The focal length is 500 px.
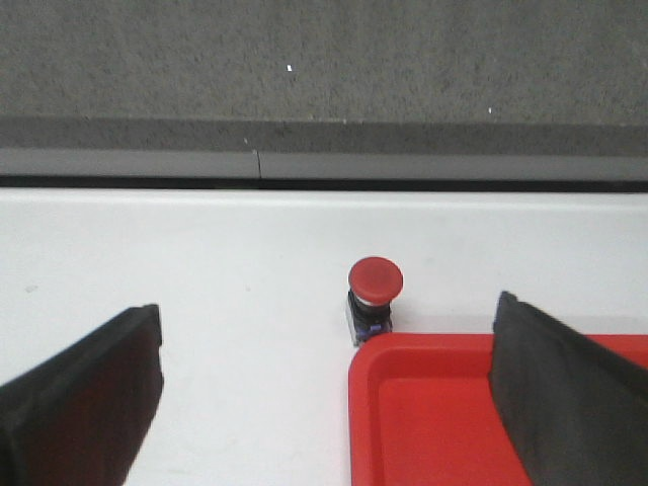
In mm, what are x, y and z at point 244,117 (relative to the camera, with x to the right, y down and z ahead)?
(-69, -88, 425)

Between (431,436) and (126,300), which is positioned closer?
(431,436)

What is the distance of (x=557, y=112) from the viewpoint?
434mm

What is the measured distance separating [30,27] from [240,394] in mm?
430

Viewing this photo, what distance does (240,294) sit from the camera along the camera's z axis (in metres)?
0.426

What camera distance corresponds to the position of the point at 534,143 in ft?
1.453

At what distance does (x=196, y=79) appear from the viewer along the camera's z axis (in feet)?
1.509

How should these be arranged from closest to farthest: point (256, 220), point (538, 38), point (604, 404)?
point (604, 404), point (256, 220), point (538, 38)

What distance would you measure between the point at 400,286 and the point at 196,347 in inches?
6.71

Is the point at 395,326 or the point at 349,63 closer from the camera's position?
the point at 395,326

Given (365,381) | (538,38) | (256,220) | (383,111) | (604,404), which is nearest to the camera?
(604,404)

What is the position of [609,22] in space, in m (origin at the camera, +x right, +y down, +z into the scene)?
(0.306, -0.213, 0.538)

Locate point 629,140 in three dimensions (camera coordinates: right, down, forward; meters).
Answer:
(0.267, -0.070, 0.438)

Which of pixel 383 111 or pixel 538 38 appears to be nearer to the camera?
pixel 383 111

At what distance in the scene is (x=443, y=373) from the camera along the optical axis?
375 millimetres

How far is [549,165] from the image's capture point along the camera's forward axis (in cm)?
48.7

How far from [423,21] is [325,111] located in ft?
0.618

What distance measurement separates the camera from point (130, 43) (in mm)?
498

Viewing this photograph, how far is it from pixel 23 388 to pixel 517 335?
0.275 ft

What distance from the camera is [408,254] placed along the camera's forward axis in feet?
1.494

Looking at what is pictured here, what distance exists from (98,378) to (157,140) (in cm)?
39.2

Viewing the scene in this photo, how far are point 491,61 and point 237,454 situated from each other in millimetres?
411

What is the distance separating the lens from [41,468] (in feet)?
0.214
